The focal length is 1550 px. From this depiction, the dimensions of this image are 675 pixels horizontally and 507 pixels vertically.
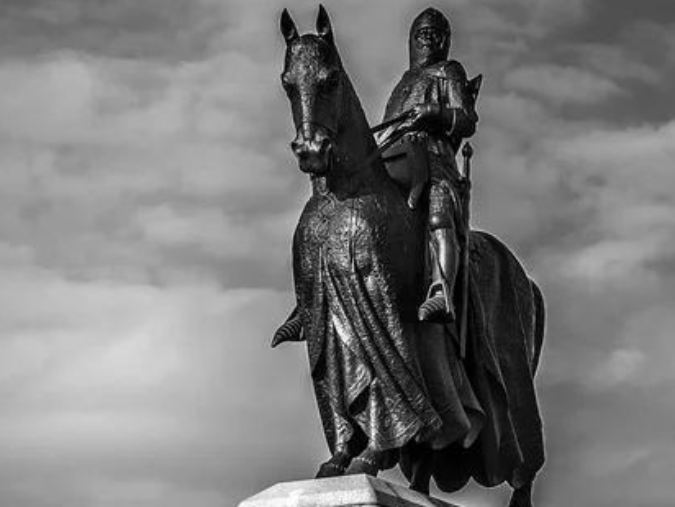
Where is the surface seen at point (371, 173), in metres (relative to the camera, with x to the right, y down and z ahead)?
(0.31, -0.73, 14.19)

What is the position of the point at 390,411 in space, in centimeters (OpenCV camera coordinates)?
(47, 137, 1359)

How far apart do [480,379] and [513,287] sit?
5.82 feet

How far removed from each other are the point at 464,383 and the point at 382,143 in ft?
8.93

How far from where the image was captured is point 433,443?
45.3 ft

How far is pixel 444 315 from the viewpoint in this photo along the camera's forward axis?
13791mm

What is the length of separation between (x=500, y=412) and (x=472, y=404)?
1108 millimetres

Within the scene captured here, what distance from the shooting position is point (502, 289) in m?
16.6

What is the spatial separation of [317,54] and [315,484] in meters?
3.70

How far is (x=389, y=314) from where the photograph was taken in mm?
13726

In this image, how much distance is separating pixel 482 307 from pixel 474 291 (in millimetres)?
266

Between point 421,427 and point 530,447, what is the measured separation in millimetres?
3477

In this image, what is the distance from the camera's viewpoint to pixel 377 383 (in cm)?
1363

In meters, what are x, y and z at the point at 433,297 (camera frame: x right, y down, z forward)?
(0.85, 0.39, 13.88)

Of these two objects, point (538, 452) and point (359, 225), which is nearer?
point (359, 225)

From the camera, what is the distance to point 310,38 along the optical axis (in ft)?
44.7

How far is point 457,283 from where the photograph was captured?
1475 centimetres

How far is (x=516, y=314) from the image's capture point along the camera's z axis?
1680cm

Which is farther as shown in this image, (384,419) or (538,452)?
(538,452)

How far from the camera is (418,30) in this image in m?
16.7
